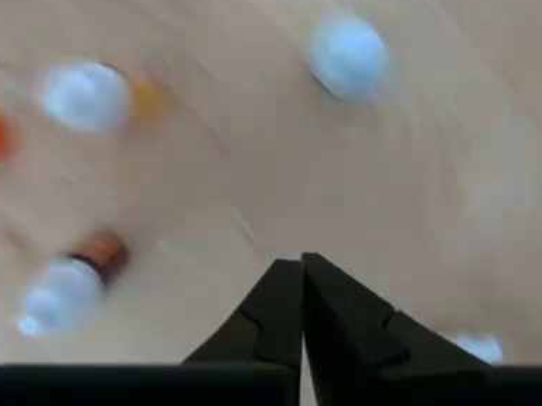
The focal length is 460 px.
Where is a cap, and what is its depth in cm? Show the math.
Pixel: (85, 91)
Edges: (83, 130), (89, 61)
Apparent size = sqrt((89 - 83)^2 + (130 - 61)^2) = 69 px
Actual size: about 1.8 cm
Depth = focal length * actual size / apparent size = 460 * 1.8 / 69 = 12.0 cm
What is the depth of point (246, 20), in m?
0.143
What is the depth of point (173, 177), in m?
0.157
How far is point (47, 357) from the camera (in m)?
0.181
